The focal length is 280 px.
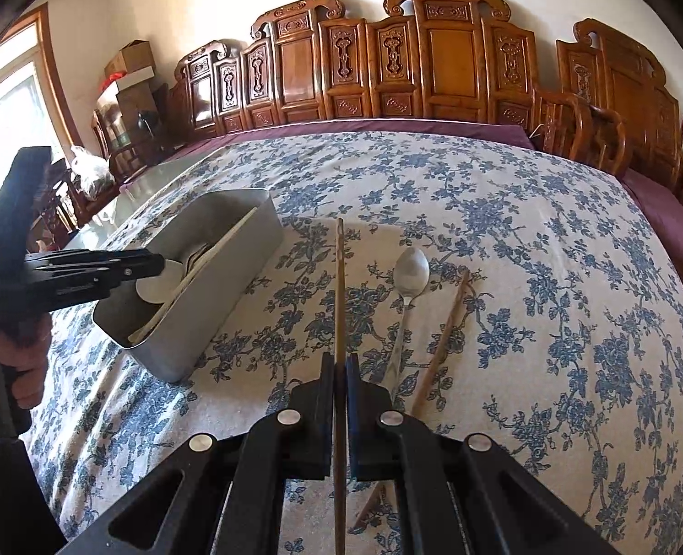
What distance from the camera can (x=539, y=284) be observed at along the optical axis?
0.21 meters

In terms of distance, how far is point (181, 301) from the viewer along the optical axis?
0.18 meters

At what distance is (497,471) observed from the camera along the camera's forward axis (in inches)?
2.01

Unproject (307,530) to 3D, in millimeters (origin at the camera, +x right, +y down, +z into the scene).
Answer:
(-19, 141, 110)

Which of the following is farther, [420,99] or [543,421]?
[420,99]

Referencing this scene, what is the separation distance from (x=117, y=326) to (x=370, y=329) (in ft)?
0.82

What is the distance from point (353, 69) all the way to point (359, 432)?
132.9 centimetres

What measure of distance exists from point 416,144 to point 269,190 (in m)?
0.27

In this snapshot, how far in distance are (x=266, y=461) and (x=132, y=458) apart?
195mm

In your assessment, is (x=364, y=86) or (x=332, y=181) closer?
(x=332, y=181)

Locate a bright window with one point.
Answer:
(8, 109)

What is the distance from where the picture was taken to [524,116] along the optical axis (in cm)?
80.4

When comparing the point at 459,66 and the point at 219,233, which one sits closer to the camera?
the point at 219,233

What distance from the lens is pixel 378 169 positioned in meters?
0.40

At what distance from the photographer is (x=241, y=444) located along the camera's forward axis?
0.06m

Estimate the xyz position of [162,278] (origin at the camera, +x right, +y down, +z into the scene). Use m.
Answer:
(-0.191, -0.002, 0.257)

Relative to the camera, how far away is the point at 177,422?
0.17 meters

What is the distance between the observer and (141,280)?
9.73 inches
